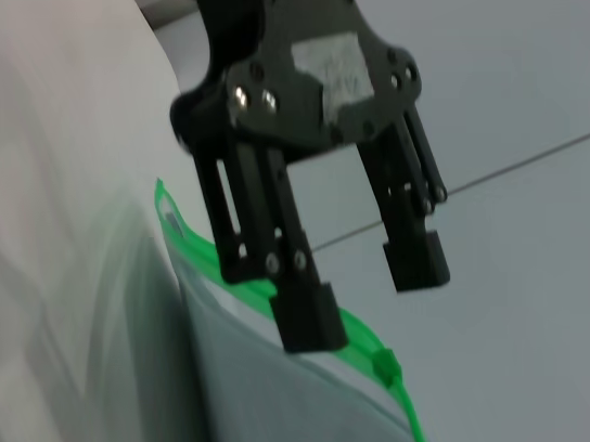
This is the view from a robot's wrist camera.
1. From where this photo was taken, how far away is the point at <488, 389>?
49.2 cm
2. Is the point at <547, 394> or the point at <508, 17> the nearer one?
the point at <547, 394>
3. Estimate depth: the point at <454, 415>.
49.0 cm
